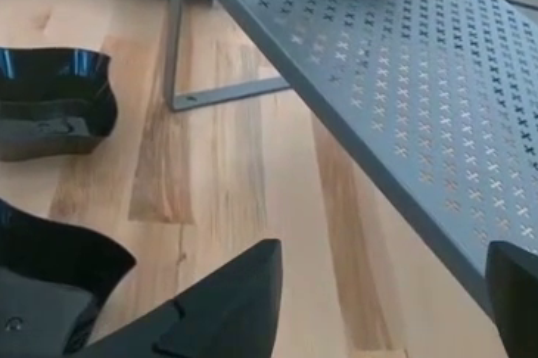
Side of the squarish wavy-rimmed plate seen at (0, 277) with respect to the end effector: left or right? left
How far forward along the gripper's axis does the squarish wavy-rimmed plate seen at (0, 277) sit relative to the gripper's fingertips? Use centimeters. ~12.0 centimeters
